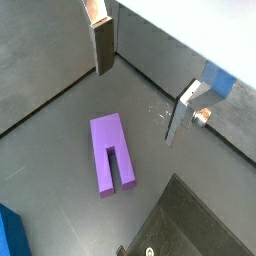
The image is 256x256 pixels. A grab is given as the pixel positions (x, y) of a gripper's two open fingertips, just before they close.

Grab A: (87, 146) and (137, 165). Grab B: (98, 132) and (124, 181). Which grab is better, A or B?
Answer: A

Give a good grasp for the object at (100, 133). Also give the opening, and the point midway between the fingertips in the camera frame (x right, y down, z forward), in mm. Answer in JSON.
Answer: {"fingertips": [[88, 161], [132, 147]], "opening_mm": 74, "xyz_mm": [-23, 31, 259]}

